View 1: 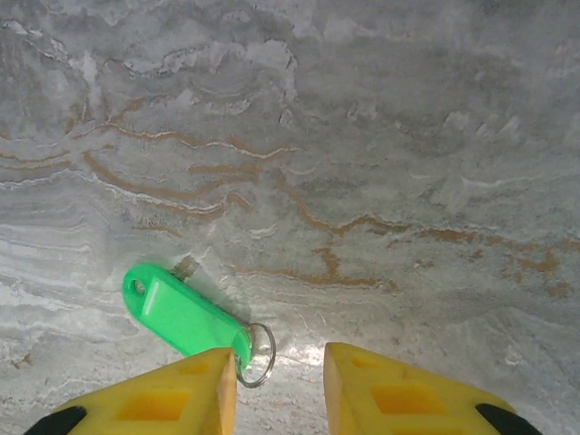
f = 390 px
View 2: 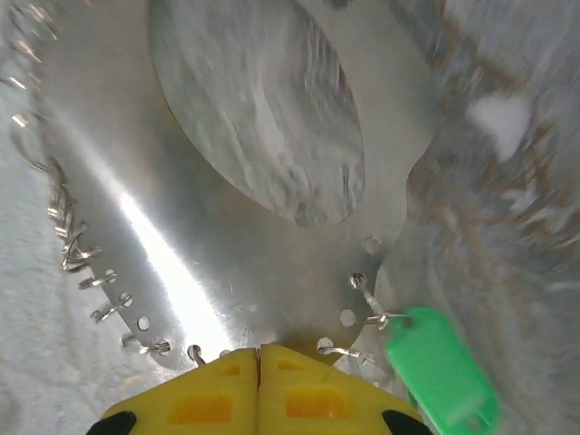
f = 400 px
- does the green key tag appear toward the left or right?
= right
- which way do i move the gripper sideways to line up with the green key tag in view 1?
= left
